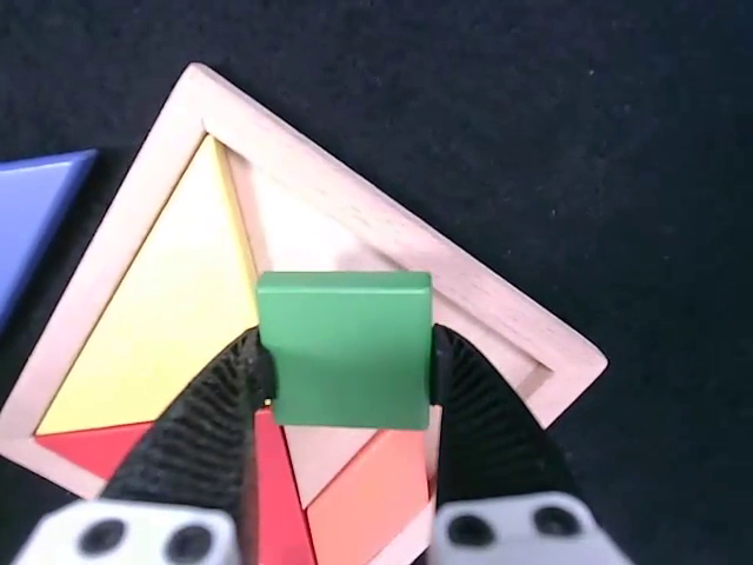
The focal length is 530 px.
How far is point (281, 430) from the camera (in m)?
0.153
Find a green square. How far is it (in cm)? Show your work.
Position in the image: (344, 346)
Edge pixels: (268, 350), (431, 350)
Apparent size = 431 − 268 = 163 px
Physical size ≈ 3.6 cm
Depth = focal length × physical size ÷ apparent size = 530 × 3.6 ÷ 163 = 11.7 cm
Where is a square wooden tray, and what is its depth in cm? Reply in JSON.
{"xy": [471, 274], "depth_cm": 13.7}
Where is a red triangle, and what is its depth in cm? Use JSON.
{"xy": [277, 500], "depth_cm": 16.2}
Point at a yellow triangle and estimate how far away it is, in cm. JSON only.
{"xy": [166, 331], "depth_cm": 13.9}
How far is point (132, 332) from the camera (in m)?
0.138
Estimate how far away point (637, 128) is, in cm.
12.6
